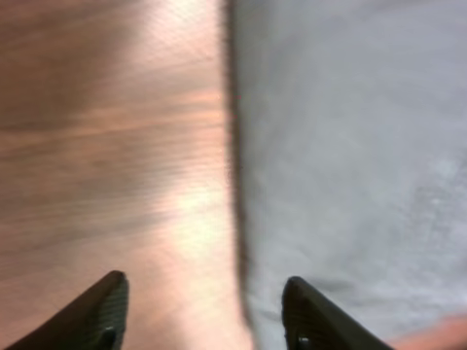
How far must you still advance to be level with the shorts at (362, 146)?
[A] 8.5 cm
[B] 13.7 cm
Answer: B
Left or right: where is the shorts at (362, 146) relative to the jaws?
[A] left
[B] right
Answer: B
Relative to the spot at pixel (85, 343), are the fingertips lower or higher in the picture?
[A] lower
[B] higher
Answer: B
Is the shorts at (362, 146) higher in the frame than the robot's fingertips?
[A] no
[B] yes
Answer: B
